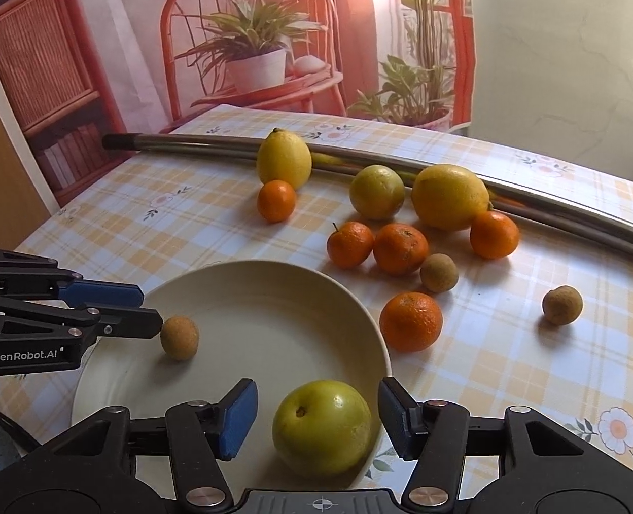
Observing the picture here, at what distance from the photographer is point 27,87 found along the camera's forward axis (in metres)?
0.521

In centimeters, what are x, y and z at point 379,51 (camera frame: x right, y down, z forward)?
(16.0, -54.0, 87.6)

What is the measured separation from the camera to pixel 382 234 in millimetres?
266

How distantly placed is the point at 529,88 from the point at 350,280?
122.3 centimetres

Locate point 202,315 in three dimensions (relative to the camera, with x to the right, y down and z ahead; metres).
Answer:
(-0.081, 0.040, 0.260)

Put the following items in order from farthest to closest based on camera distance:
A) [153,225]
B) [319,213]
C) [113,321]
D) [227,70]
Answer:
[227,70] → [153,225] → [319,213] → [113,321]

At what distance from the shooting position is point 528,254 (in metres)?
0.268

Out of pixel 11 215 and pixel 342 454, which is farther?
pixel 11 215

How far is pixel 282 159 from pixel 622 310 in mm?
317

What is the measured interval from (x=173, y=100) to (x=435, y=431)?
0.815 meters

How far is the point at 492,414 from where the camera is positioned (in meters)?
0.180

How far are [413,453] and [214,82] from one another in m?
0.821

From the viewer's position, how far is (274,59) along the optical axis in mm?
764

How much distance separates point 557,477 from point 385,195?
0.871ft

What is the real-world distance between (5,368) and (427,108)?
44.84 inches

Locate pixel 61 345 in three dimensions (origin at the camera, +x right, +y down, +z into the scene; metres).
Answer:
(-0.115, 0.037, 0.139)

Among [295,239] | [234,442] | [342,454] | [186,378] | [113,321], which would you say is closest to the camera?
[234,442]

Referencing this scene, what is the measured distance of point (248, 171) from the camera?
433 mm

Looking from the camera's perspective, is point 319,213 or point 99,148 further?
point 99,148

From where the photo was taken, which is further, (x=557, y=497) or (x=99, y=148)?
(x=99, y=148)

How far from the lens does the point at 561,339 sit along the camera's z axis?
8.12 inches

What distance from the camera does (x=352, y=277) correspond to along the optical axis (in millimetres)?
278

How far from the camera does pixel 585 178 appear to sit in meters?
0.348
